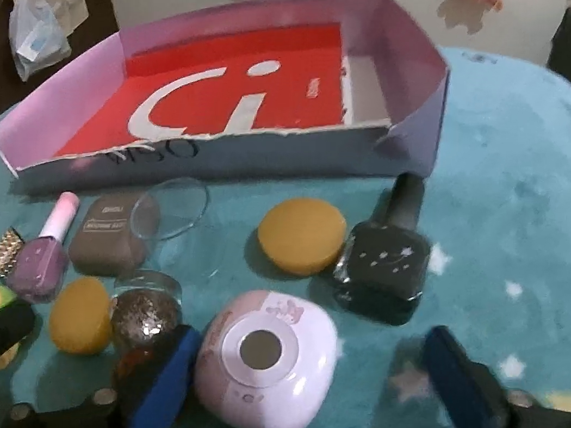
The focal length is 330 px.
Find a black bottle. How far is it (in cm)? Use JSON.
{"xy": [380, 270], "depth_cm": 12.2}
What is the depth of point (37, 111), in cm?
20.4
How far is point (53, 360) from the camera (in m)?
0.121
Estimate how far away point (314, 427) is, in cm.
10.4
